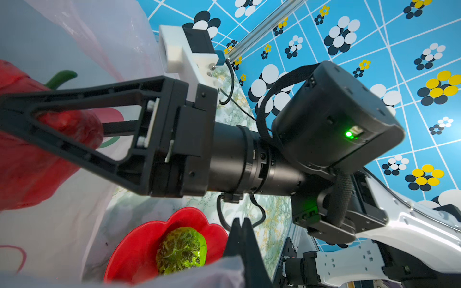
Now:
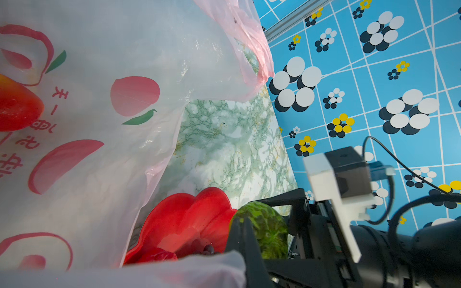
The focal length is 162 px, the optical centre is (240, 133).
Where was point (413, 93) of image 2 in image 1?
[377, 88]
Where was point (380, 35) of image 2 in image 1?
[341, 37]
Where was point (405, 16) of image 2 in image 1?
[360, 19]
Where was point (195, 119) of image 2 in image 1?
hidden
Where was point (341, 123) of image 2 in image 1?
hidden
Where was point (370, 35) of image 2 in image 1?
[333, 39]
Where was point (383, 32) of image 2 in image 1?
[343, 35]
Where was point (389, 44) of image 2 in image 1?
[350, 45]
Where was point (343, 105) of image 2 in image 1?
hidden
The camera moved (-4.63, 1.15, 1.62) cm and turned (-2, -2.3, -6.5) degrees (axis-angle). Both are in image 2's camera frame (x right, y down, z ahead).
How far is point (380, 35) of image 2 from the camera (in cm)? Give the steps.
In image 1: (341, 37)
Lens distortion: small, but non-square pixels can throw off triangulation
Depth ~ 54.2 cm
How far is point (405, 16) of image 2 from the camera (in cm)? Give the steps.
In image 1: (360, 19)
Lens distortion: small, but non-square pixels can throw off triangulation
Depth ~ 50.2 cm
